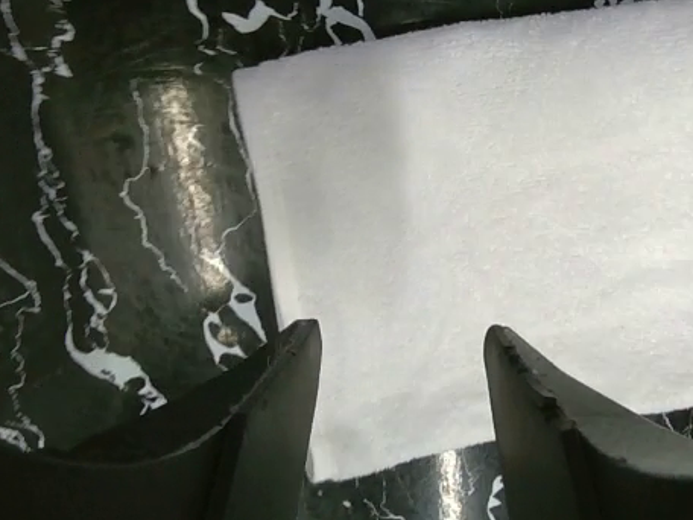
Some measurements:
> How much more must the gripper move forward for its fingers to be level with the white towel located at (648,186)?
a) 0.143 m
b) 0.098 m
b
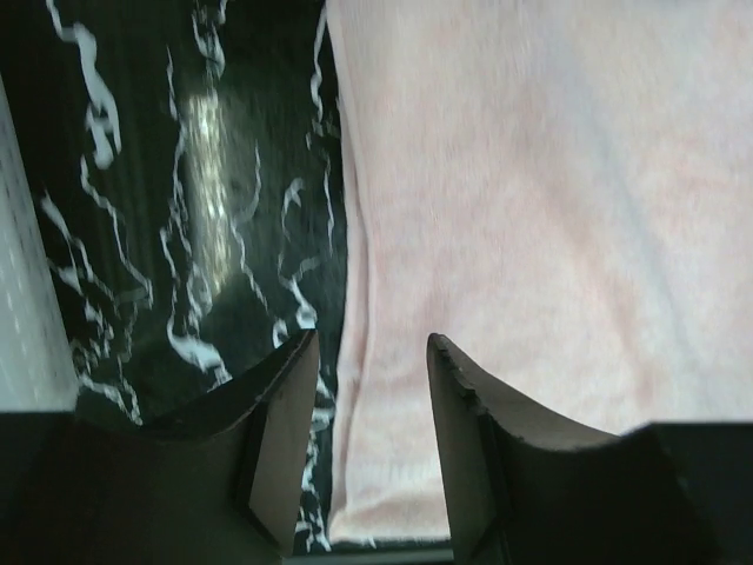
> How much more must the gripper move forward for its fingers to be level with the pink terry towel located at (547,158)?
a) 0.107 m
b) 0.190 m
a
